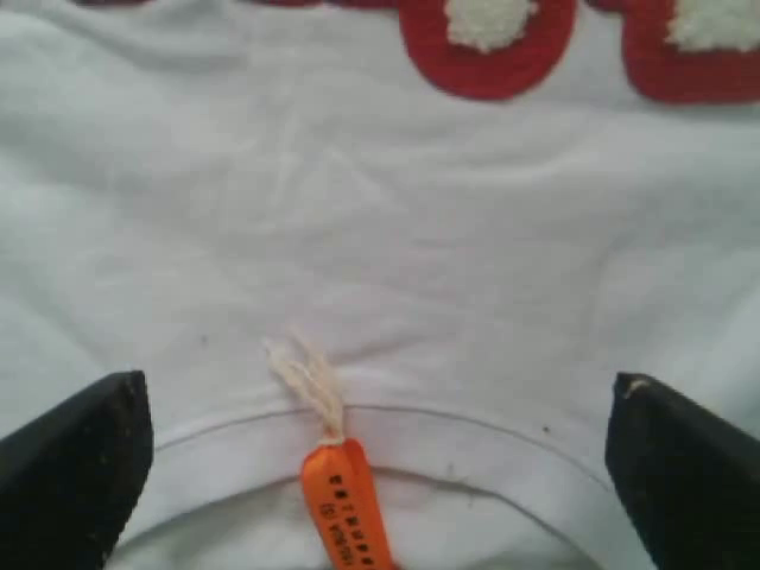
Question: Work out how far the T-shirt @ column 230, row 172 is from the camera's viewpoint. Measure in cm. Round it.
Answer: 14 centimeters

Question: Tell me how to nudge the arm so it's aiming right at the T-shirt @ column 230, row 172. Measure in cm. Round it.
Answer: Left 4 centimeters; up 4 centimeters

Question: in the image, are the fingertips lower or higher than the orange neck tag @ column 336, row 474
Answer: Higher

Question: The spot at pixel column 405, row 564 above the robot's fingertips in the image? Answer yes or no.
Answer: No

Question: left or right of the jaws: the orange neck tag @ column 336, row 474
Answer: Left

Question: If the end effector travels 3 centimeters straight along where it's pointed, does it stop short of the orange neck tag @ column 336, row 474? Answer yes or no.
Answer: No

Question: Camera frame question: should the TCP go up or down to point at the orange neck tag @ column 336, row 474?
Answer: Down

